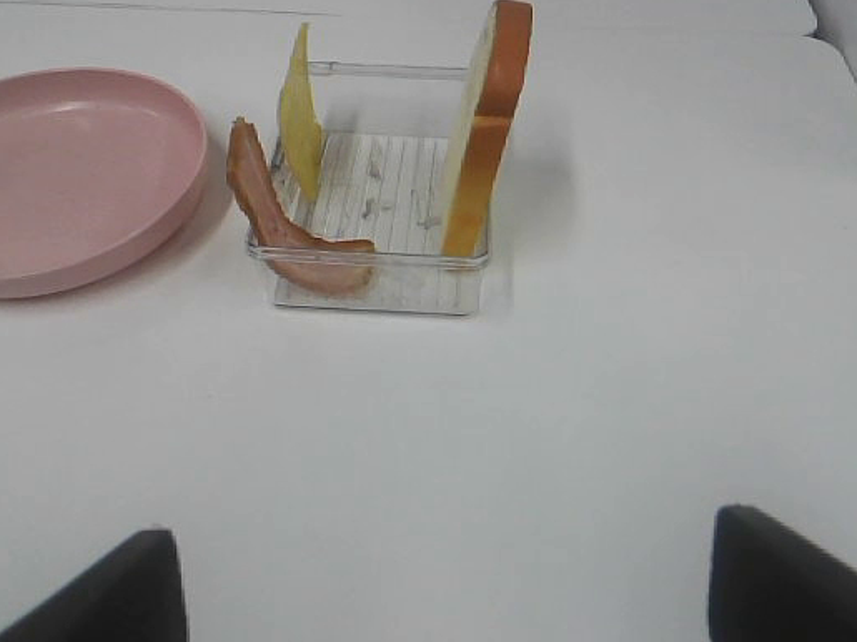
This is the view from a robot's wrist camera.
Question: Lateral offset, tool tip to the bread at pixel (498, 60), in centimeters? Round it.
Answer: right 4

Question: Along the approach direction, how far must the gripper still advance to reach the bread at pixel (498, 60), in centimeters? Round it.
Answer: 35

